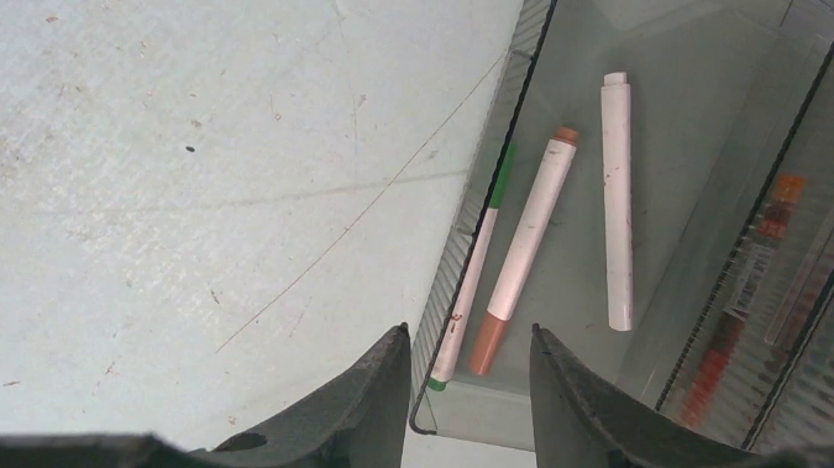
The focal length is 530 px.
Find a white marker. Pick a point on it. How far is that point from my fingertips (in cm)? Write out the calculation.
Where the fingertips would meet: at (469, 336), depth: about 14.9 cm
White marker: at (614, 84), depth: about 23.6 cm
Ahead = object depth - fingertip depth = 23.6 - 14.9 = 8.7 cm
Right of the fingertips: about 6.4 cm
Down from the fingertips: about -10.2 cm
Total distance = sqrt(ahead^2 + right^2 + down^2) = sqrt(8.7^2 + 6.4^2 + (-10.2)^2) = 14.9 cm
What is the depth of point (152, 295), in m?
0.236
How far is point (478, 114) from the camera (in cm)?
24.4
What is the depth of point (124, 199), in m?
0.224
